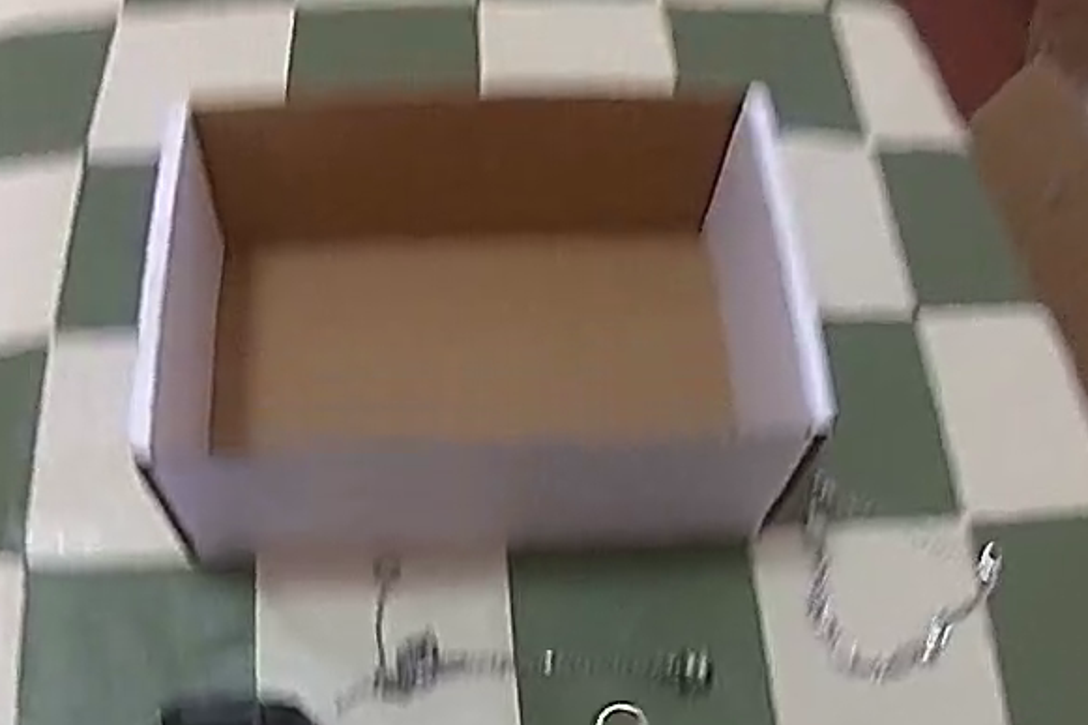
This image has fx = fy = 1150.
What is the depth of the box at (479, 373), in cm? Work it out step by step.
Actual size ≈ 13.9 cm
Opposite edges: (470, 98), (486, 546)
Size in pixels = √((486 - 470)² + (546 - 98)²) = 448 px
Depth = focal length · actual size / size in pixels = 1150 · 13.9 / 448 = 35.7 cm
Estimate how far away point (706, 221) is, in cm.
40.1
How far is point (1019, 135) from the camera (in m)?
0.87
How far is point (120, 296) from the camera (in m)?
0.37
